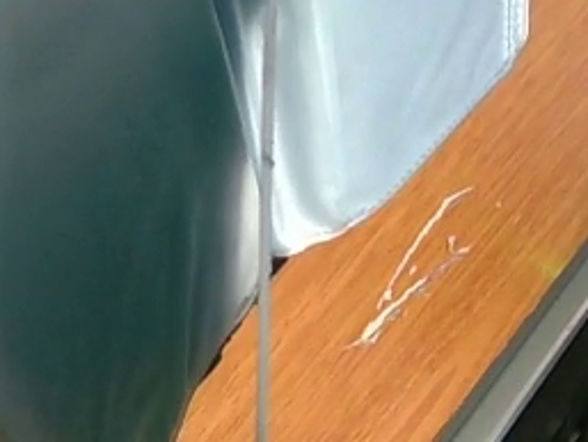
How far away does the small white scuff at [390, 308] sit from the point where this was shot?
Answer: 20.0 cm
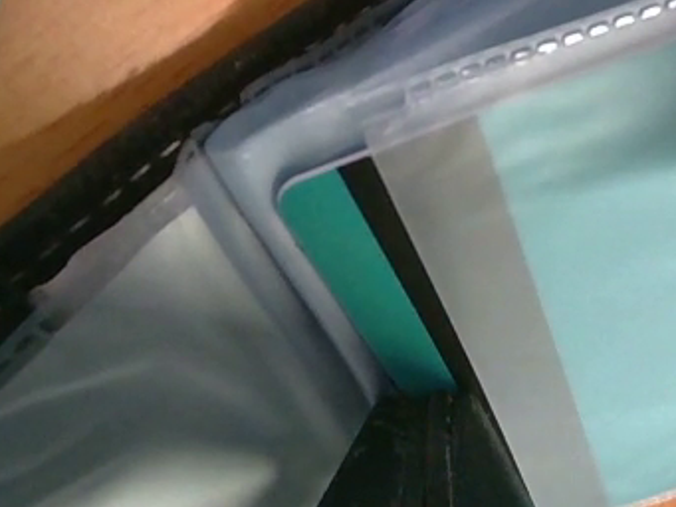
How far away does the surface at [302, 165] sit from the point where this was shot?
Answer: 6.6 cm
